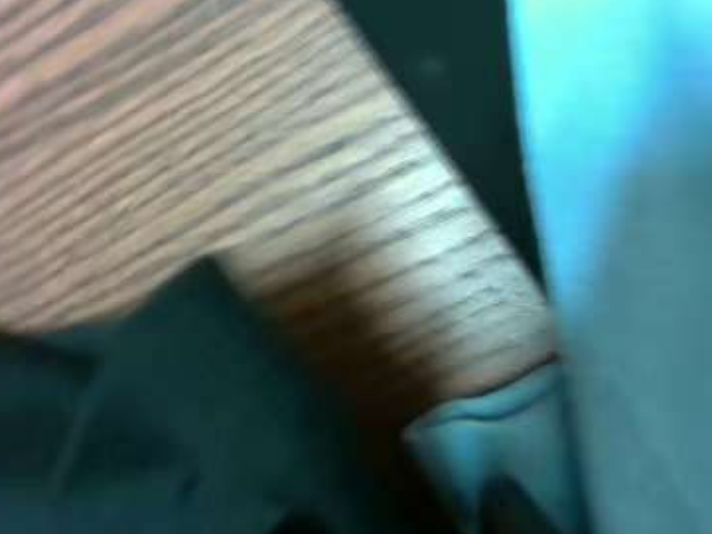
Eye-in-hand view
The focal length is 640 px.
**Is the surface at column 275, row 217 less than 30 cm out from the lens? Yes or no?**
Yes

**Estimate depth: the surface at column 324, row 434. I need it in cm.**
10.3 cm

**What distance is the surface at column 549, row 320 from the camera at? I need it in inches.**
3.8 in

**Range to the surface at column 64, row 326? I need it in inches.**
5.0 in

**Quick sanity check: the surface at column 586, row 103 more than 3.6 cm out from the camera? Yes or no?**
Yes

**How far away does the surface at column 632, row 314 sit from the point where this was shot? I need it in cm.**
7.9 cm

